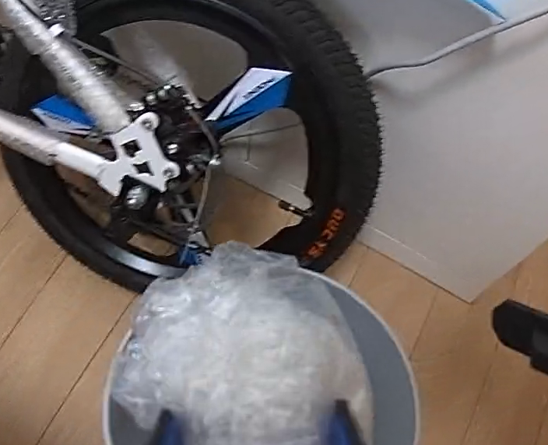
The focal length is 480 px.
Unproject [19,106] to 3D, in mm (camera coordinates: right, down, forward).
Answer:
(-272, -135, 458)

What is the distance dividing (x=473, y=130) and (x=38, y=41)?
1.371ft

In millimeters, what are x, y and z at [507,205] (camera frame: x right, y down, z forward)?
(268, -27, 504)

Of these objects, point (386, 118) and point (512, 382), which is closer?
point (386, 118)

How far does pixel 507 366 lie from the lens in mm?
639

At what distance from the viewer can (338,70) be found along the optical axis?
0.395 m

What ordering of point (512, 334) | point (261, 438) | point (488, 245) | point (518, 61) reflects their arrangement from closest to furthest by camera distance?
1. point (261, 438)
2. point (512, 334)
3. point (518, 61)
4. point (488, 245)

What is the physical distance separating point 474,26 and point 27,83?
1.433 ft

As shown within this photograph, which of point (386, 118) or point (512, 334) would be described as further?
point (386, 118)

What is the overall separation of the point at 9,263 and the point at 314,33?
1.739ft

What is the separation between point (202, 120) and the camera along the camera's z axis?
389 mm

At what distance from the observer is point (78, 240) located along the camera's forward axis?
57.2 cm

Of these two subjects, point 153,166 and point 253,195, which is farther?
point 253,195

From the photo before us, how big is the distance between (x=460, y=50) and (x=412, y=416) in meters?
0.317

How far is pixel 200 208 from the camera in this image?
462 mm

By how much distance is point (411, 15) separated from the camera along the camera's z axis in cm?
39.6

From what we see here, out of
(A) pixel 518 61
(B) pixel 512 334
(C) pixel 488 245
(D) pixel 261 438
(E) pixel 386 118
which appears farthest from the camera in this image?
(C) pixel 488 245

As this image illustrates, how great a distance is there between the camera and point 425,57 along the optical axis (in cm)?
38.6

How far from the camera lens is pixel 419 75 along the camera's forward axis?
17.38 inches

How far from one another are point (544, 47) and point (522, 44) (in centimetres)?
2.0

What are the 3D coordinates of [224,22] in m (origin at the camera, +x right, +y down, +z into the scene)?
(-0.041, -0.177, 0.393)

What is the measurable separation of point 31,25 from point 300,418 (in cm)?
38.5

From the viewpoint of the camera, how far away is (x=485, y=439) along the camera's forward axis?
57.7 centimetres
